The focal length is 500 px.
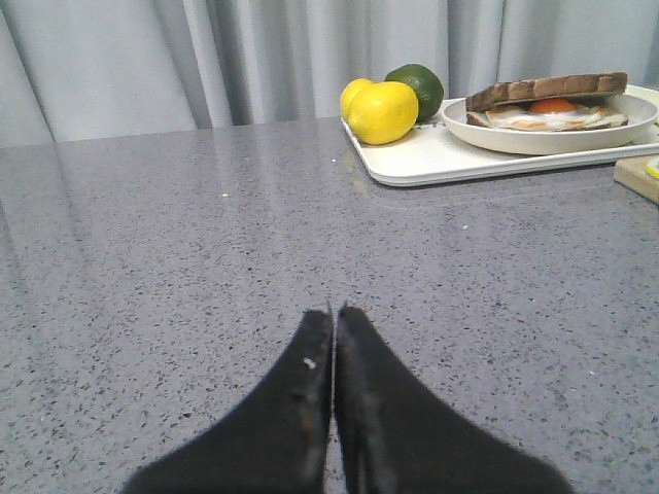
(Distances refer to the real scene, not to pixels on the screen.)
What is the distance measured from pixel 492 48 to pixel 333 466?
0.630 meters

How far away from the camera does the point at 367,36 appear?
70.7cm

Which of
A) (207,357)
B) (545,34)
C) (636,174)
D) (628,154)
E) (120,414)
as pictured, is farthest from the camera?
(545,34)

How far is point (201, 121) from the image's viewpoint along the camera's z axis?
0.706m

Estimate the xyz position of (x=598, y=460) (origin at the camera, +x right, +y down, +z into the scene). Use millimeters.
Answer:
(92, 81, 174)

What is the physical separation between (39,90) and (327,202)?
487mm

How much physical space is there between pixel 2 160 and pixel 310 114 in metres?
0.394

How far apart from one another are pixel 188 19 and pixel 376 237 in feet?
1.470

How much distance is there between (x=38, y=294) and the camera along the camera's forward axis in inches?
12.33

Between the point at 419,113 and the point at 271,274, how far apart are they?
0.346 m

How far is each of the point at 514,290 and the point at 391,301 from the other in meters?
0.065

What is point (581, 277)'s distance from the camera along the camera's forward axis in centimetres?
27.6

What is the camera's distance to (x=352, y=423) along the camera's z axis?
0.088 m

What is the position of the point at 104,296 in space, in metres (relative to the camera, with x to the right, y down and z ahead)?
(-0.135, 0.044, 0.304)

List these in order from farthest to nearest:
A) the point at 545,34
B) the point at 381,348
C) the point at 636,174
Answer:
1. the point at 545,34
2. the point at 636,174
3. the point at 381,348

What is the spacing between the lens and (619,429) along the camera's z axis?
0.185 m

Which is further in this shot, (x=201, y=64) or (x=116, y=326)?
(x=201, y=64)

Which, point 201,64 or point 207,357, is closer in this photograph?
point 207,357

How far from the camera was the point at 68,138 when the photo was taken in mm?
694

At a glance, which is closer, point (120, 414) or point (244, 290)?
point (120, 414)

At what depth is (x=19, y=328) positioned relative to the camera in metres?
0.282

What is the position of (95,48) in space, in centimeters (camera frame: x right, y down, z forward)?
(-29.8, -22.2, 64.5)

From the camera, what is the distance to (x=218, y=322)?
26.8cm
